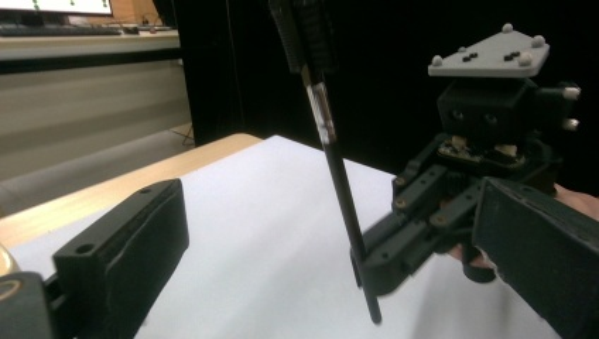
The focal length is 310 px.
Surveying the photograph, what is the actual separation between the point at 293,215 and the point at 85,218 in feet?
0.828

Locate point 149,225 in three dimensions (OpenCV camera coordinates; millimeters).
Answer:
(-34, 13, 68)

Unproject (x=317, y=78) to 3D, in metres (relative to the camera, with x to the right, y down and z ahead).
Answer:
(0.005, -0.029, 0.098)

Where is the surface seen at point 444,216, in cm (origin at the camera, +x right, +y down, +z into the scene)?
(7.3, 2.4, 15.4)

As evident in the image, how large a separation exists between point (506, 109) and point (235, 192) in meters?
0.352

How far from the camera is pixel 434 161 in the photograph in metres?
0.201

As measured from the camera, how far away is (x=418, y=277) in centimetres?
31.7

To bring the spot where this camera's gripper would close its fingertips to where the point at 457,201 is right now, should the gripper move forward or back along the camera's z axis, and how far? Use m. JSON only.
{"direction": "forward", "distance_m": 0.048}

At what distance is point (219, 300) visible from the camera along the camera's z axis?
279 millimetres

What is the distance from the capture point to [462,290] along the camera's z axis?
0.306m

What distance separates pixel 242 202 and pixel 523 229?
1.222 ft

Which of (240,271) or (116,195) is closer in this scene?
(240,271)

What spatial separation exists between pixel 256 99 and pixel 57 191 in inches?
41.18

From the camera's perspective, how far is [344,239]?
0.363 meters

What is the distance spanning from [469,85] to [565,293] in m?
0.142

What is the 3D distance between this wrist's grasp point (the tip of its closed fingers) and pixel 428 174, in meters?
0.103

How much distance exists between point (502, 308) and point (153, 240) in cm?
33.6

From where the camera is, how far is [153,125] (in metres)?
1.614

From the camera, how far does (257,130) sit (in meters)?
1.474

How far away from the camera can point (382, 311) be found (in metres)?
0.279

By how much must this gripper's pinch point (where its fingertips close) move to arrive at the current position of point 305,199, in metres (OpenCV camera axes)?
(-0.002, 0.035, 0.318)

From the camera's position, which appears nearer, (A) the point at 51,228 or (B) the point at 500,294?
(B) the point at 500,294

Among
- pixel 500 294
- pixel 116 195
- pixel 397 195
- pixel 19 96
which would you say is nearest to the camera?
pixel 397 195

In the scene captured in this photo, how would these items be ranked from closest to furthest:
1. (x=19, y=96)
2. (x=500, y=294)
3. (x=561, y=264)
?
1. (x=561, y=264)
2. (x=500, y=294)
3. (x=19, y=96)

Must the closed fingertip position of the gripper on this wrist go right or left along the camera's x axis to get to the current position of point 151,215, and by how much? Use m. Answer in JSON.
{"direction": "left", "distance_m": 0.043}

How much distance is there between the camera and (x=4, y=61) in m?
0.772

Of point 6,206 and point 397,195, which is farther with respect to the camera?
point 6,206
